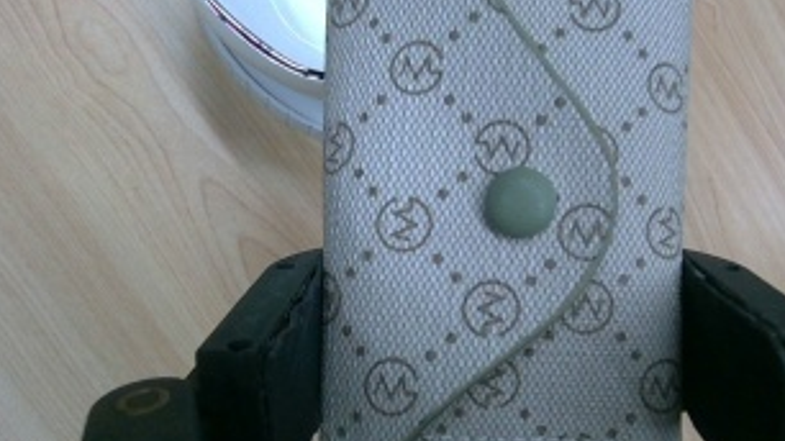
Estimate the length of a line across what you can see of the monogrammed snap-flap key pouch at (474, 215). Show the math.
True size ≈ 5.5 cm
Opposite edges: (326, 214), (680, 218)
Size in pixels = √((680 − 326)² + (218 − 214)²) = 354 px
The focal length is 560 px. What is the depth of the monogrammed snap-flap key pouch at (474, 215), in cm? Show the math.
Distance from the camera = focal length × true size ÷ size in pixels = 560 × 5.5 ÷ 354 = 8.7 cm
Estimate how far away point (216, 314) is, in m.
0.229
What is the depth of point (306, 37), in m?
0.180
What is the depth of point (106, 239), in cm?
21.9
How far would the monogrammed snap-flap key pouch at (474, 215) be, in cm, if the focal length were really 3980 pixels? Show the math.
Distance from the camera = focal length × true size ÷ size in pixels = 3980 × 5.5 ÷ 354 = 61.8 cm
